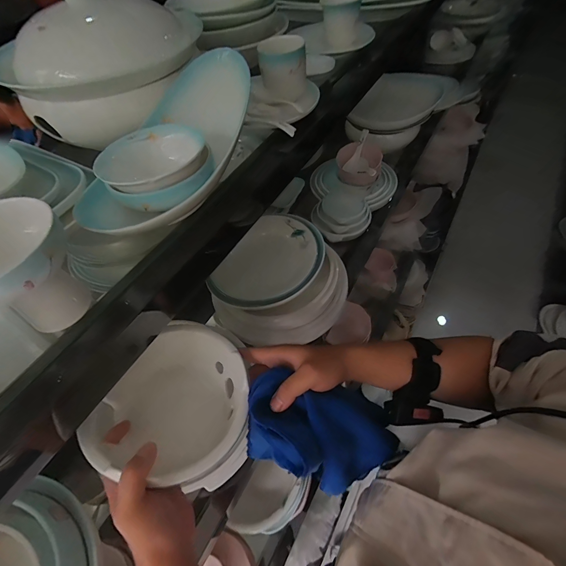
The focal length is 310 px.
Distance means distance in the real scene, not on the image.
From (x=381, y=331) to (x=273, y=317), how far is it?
72.7 cm

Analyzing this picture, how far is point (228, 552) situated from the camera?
66.1 cm

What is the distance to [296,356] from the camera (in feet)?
1.239

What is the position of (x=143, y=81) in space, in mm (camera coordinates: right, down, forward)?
(-222, -321, 495)

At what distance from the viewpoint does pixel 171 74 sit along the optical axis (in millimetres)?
498

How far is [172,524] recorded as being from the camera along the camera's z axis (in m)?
0.305

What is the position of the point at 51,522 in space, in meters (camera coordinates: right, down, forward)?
(-0.304, 0.315, 0.421)

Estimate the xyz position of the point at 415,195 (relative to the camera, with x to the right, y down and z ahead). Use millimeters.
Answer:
(485, -321, 1142)

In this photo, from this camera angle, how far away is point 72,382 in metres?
0.362

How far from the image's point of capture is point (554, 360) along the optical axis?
1.036 ft

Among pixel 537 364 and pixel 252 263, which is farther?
pixel 252 263

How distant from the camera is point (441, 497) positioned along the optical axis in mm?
262

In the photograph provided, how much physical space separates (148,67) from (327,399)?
555 millimetres

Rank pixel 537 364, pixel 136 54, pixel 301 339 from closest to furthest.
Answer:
pixel 537 364 → pixel 136 54 → pixel 301 339

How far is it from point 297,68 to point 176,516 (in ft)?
1.955

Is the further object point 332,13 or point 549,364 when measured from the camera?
point 332,13

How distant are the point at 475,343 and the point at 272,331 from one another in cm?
33.6

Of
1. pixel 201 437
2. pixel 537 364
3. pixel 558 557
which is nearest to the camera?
pixel 558 557

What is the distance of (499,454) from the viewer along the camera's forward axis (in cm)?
24.5

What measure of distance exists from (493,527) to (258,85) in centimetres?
59.5

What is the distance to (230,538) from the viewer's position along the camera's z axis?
2.224 feet

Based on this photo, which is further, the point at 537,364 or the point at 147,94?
the point at 147,94

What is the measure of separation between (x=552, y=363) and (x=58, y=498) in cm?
64.8
